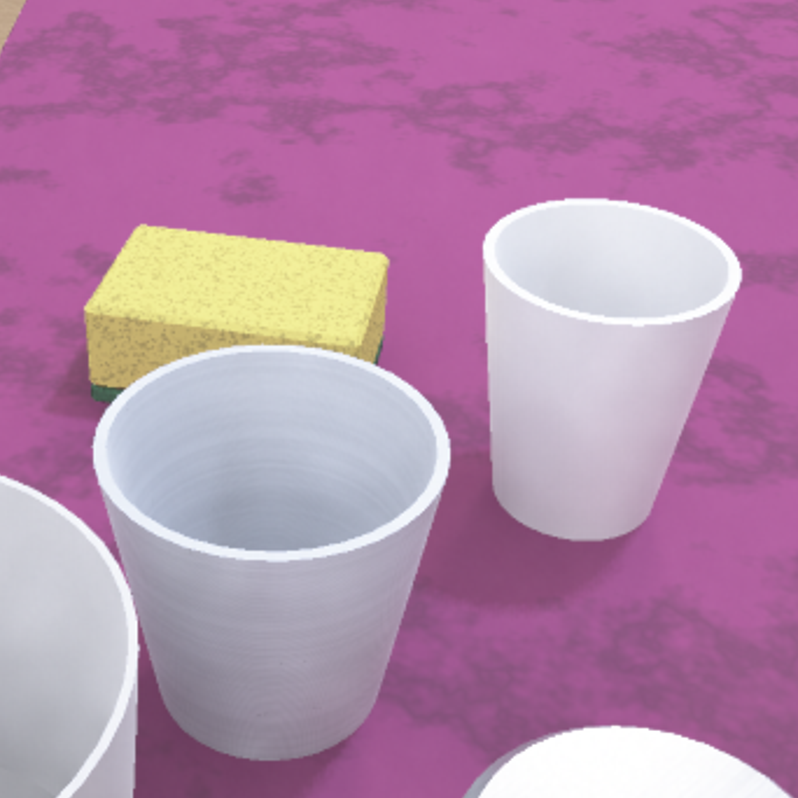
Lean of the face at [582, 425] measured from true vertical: 7°
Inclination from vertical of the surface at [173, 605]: 9°
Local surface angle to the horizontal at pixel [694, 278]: 82°
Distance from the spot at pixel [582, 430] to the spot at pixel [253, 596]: 13 cm
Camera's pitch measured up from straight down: 55°
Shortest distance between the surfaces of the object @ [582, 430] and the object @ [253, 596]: 5 cm
